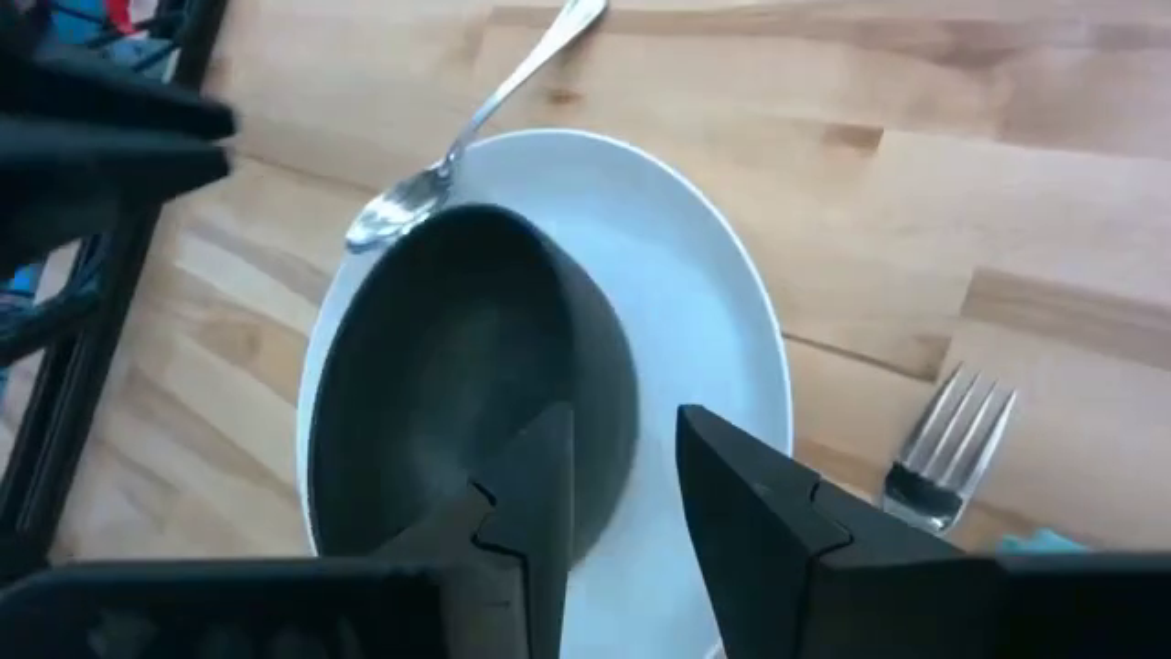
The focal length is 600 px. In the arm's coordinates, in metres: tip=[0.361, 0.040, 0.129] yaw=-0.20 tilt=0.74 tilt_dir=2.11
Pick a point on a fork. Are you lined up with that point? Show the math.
Fork: pixel (943, 442)
Spot straight below the gripper: (801, 428)
Error right in the picture ≈ 0.046 m
Error up in the picture ≈ -0.005 m
Picture right, in the arm's axes = (cos(yaw), sin(yaw)) = (cos(-0.20), sin(-0.20)) = (0.980, -0.199)
Picture up, in the arm's axes = (-sin(yaw), cos(yaw)) = (0.199, 0.980)
Move = error right · picture right + error up · picture up = 0.046 · (0.980, -0.199) + (-0.005) · (0.199, 0.980) = (0.044, -0.014) m
Goal = tip + move = (0.361, 0.040) + (0.044, -0.014) = (0.405, 0.026) m
Length of the move = √(0.044² + (-0.014)²) = 0.046 m
Lined up (within 0.02 m)? 0.046 ≥ 0.02, so no
